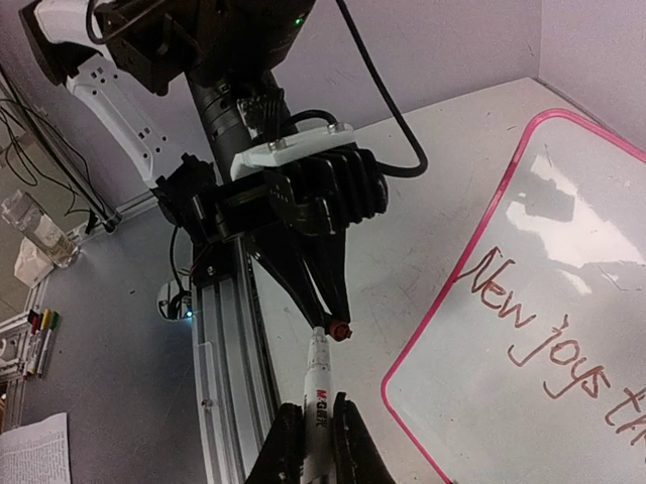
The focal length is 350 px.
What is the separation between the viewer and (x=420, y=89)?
650 mm

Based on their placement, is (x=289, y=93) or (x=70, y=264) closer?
(x=289, y=93)

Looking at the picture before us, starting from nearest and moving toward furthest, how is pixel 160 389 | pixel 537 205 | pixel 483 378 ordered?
pixel 537 205 < pixel 483 378 < pixel 160 389

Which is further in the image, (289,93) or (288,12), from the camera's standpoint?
(289,93)

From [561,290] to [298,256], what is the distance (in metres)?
0.165

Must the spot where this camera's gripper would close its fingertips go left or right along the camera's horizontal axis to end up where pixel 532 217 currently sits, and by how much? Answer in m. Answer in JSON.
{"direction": "right", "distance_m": 0.137}

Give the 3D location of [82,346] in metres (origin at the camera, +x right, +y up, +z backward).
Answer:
(-0.413, -0.179, -0.502)

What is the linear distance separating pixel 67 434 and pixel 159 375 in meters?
0.216

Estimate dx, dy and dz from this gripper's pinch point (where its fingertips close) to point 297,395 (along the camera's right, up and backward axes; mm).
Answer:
(-24, -122, -281)

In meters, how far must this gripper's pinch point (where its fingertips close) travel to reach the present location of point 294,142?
0.095

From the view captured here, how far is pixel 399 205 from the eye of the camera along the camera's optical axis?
1.672 ft

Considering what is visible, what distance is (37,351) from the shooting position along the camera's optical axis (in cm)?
51.4

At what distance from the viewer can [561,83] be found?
608mm

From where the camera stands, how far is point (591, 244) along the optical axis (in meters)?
0.162

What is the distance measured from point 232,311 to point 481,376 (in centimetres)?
33.1

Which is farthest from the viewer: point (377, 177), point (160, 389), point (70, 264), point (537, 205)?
point (70, 264)

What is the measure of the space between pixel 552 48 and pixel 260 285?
805mm

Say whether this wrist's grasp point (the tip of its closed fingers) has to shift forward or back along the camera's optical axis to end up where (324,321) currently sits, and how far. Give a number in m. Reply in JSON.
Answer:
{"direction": "forward", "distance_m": 0.108}

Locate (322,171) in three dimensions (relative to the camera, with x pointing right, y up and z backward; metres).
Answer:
(0.002, 0.024, -0.113)

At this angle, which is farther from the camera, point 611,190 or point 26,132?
point 26,132

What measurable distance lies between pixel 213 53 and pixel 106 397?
19.63 inches

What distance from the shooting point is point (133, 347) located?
47.2cm

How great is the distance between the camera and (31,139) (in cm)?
51.2

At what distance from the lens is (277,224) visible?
7.28 inches

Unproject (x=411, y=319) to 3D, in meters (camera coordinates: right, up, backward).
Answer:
(0.112, -0.088, -0.395)

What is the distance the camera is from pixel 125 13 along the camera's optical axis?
167 mm

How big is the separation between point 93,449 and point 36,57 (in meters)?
0.531
